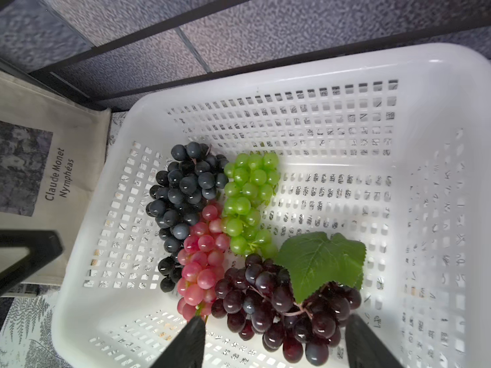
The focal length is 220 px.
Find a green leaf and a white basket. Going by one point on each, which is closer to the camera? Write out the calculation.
Green leaf: pixel (319, 260), depth ≈ 17.6 cm
White basket: pixel (387, 137), depth ≈ 22.0 cm
Compare the depths: 17.6 < 22.0
Closer to the camera: green leaf
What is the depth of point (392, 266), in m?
0.207
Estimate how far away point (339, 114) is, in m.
0.215
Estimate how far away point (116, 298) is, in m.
0.256
